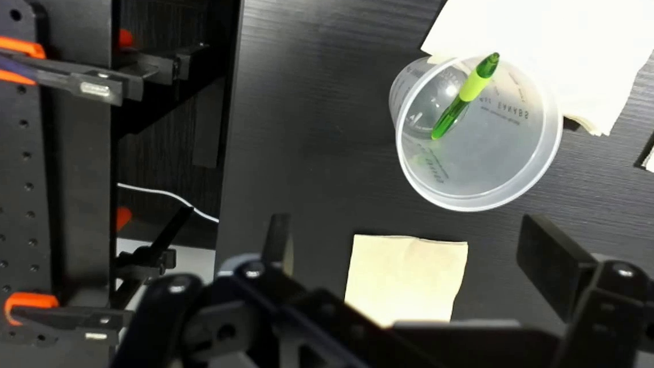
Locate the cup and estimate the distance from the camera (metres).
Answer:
(471, 202), 0.251 metres

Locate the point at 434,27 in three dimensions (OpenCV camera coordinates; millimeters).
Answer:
(81, -118, 316)

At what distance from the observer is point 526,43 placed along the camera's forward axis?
1.053 feet

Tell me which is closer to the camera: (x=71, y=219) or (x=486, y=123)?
(x=486, y=123)

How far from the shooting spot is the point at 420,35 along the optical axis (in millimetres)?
320

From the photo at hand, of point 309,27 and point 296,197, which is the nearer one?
point 309,27

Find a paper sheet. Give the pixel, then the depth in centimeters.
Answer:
(408,277), 39.8 centimeters

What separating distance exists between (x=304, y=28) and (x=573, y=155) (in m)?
0.248

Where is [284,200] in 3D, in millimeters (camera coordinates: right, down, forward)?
(-37, 15, 368)

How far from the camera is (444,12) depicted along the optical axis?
1.024 ft

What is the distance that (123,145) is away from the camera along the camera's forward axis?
1237mm

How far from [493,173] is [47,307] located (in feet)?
1.231

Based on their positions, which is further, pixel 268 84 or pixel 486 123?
pixel 268 84

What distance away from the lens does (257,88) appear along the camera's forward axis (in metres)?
0.332

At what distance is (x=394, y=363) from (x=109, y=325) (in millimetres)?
344

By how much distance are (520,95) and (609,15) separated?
0.126 metres

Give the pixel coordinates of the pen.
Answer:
(466, 96)

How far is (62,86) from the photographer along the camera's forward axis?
0.272 metres

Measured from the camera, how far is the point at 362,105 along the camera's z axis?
1.112 ft

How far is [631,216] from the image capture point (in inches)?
15.00
